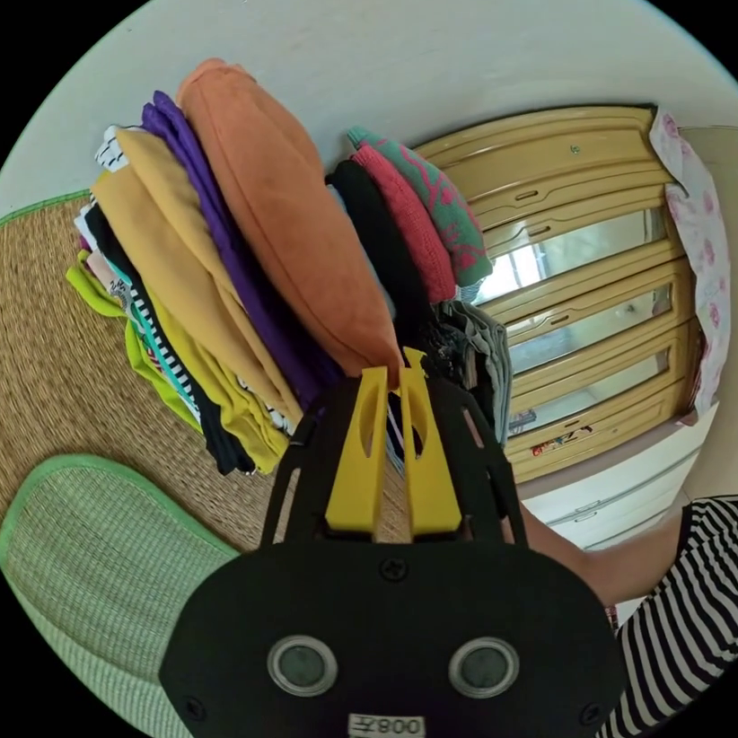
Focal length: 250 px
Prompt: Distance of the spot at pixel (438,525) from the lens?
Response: 5.9 cm.

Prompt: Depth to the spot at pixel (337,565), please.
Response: 4.6 cm, roughly.

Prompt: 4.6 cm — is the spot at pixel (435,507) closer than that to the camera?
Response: No.

